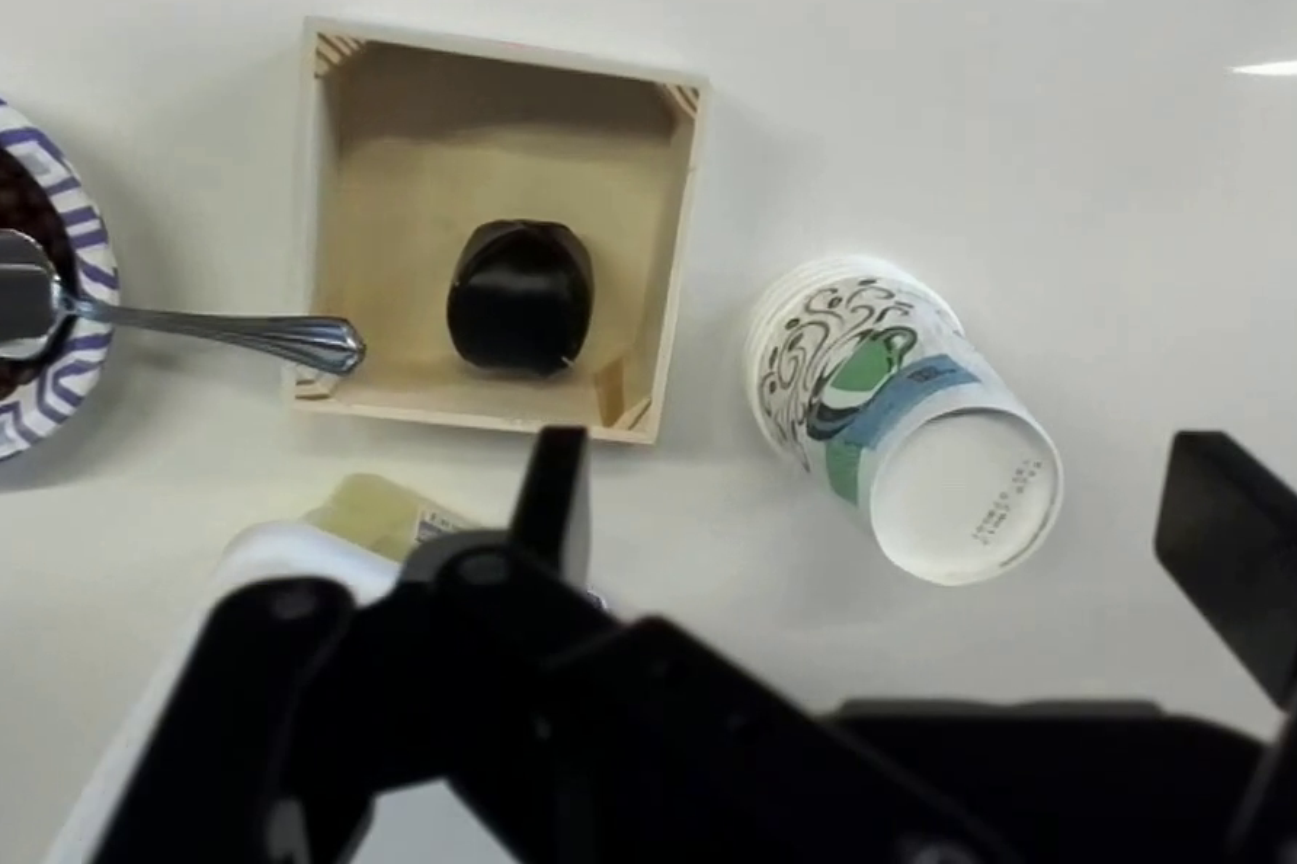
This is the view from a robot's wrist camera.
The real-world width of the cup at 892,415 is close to 6.8 centimetres.
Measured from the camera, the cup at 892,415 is 31.8 centimetres away.
